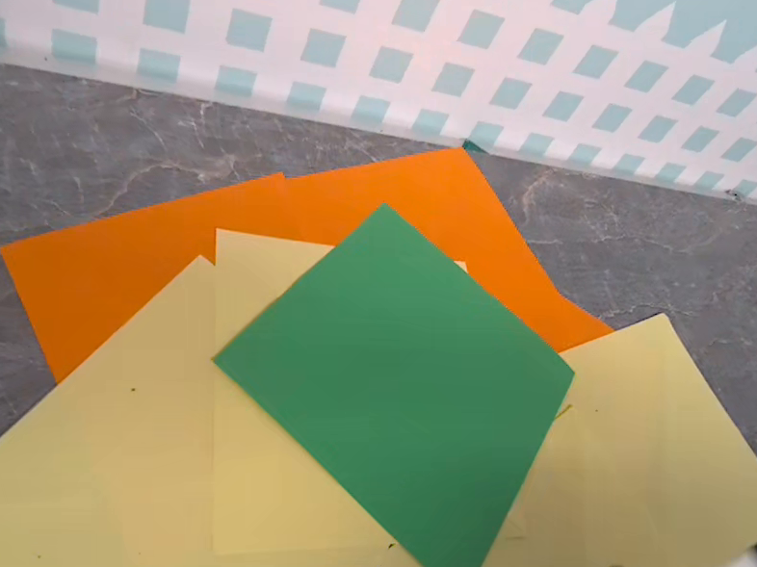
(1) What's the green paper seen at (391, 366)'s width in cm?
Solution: Around 19.3 cm
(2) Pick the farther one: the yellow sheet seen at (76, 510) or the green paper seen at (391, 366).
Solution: The green paper
